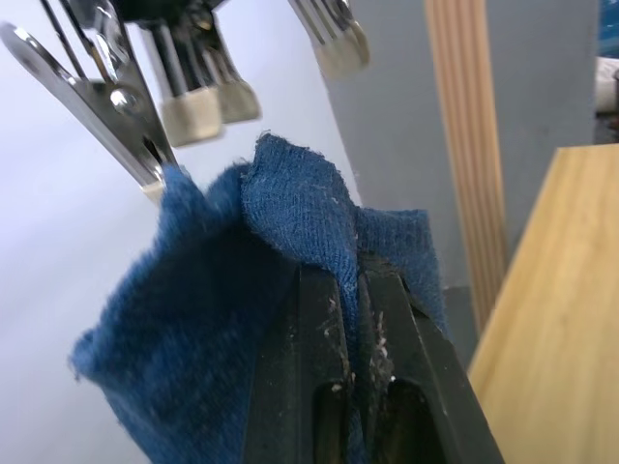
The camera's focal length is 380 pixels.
Say the depth of the spot at (x=613, y=370). I need it in metres. Answer: 0.214 m.
Say the depth of the spot at (x=596, y=444). I need it in metres. Answer: 0.188 m.
Say the depth of the spot at (x=604, y=299). I need it in metres. Answer: 0.250 m.
Say the depth of the spot at (x=538, y=290). I need it in metres. Answer: 0.276 m.
